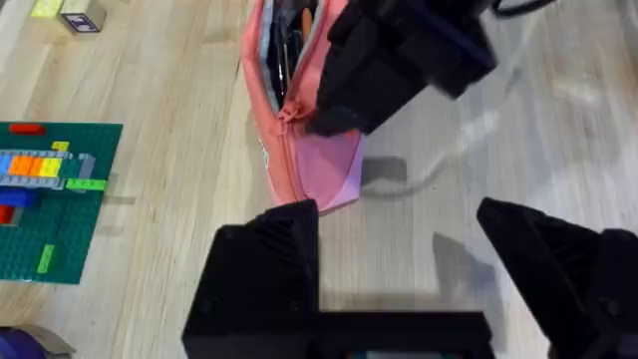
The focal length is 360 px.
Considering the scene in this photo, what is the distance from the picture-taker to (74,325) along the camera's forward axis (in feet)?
1.021

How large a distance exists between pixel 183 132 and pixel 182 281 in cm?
14.8

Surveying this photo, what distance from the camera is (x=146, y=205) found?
0.344 m

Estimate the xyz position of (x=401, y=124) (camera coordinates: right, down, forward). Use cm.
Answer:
(8.3, -5.7, 35.2)

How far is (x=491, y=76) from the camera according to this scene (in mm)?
363

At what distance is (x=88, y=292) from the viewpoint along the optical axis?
1.049 feet

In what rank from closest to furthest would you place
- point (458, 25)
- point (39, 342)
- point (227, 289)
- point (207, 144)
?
point (227, 289) → point (458, 25) → point (39, 342) → point (207, 144)

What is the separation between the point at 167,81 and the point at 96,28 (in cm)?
12.1

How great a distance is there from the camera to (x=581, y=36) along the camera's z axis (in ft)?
1.213

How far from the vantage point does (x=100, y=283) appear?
322 millimetres

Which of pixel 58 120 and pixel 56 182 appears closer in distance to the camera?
pixel 56 182

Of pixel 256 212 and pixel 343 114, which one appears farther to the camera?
pixel 256 212

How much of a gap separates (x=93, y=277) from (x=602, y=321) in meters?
0.360

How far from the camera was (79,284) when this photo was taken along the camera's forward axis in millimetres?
323

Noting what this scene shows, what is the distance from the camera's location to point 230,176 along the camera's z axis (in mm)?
348

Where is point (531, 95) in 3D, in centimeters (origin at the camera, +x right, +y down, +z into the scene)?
(20.9, -8.5, 35.2)

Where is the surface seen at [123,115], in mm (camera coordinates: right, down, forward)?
(-203, -72, 382)

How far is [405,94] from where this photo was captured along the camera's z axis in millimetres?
189

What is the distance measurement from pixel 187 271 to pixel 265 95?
6.59 inches

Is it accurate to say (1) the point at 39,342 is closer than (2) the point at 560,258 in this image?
No

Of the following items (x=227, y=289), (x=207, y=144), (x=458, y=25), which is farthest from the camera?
(x=207, y=144)

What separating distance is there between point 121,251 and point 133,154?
98mm

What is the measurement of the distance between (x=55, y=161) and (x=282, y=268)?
276mm
